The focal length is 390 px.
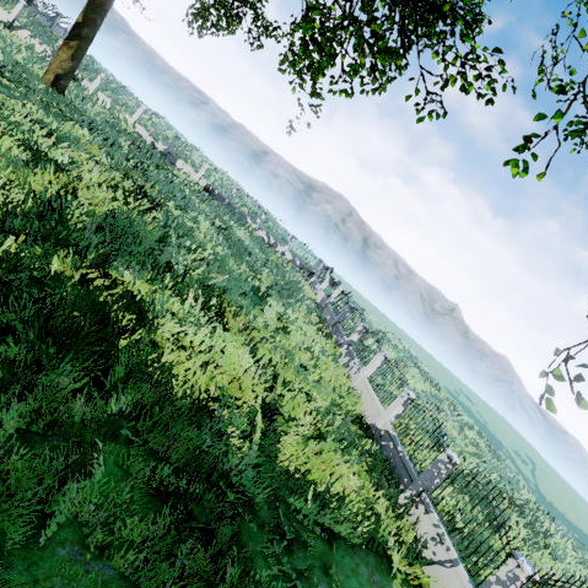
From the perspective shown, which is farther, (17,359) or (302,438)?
(302,438)

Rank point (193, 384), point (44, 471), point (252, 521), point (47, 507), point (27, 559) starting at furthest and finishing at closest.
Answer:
point (193, 384) → point (252, 521) → point (44, 471) → point (47, 507) → point (27, 559)

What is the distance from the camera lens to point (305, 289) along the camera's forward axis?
29.2m

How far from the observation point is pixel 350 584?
767cm

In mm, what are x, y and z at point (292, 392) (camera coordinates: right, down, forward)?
(14, 2920, 12055)

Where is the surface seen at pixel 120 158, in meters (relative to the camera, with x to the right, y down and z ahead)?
(-8.46, -6.72, 19.67)

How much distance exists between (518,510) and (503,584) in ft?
51.1

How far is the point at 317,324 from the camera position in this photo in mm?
22395

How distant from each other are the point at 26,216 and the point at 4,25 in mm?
28112

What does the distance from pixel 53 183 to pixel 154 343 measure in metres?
6.13

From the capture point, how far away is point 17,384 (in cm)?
593

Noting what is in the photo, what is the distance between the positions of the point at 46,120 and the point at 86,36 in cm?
784

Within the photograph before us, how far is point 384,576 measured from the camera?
340 inches

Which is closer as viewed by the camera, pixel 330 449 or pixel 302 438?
pixel 302 438

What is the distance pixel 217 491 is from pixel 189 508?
628 millimetres

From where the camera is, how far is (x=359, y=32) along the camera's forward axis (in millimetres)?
9268

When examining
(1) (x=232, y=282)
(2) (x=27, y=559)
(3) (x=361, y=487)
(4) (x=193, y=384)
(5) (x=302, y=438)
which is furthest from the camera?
(1) (x=232, y=282)

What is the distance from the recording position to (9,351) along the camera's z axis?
625 centimetres

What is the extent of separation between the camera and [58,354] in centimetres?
712

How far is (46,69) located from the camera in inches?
924

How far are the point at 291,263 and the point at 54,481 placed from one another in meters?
29.8

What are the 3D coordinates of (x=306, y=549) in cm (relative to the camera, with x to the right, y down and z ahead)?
(27, 472, 760)

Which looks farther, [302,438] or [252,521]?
[302,438]
